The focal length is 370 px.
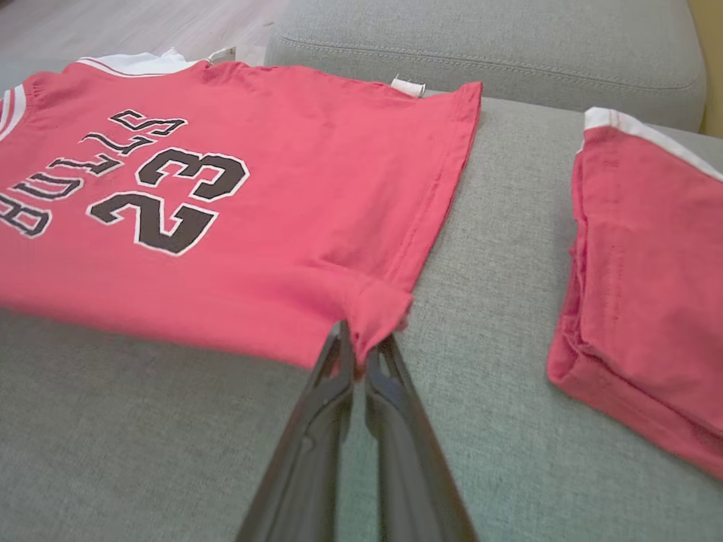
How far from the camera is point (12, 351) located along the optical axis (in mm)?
196

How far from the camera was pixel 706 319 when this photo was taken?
0.154 m

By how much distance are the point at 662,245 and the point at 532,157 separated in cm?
12.2

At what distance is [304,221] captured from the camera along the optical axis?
9.02 inches

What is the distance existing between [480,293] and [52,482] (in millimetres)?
232

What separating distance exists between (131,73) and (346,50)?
9.64 inches

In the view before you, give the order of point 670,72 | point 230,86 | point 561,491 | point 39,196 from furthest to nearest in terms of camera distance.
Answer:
point 670,72 > point 230,86 > point 39,196 > point 561,491

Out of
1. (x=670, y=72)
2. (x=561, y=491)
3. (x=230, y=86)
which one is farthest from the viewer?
(x=670, y=72)

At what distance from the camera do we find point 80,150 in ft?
0.916

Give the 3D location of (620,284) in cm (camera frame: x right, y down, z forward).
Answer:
(11.6, 0.6, 16.6)

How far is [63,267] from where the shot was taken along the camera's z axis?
0.200 metres

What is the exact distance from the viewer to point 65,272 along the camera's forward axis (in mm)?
195

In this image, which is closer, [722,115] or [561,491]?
[561,491]

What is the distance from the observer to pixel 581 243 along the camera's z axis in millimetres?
179

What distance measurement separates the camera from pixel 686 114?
416mm

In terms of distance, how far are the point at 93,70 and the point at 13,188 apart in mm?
177

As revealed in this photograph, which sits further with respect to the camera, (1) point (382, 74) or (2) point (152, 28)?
(2) point (152, 28)

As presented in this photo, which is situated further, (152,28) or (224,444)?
(152,28)

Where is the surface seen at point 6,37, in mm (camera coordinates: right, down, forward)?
(-1373, -910, 1399)

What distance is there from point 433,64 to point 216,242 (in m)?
0.363

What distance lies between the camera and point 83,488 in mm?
158

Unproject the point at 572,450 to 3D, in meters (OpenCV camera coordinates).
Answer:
(0.094, 0.080, 0.159)

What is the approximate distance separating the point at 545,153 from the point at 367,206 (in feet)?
0.475
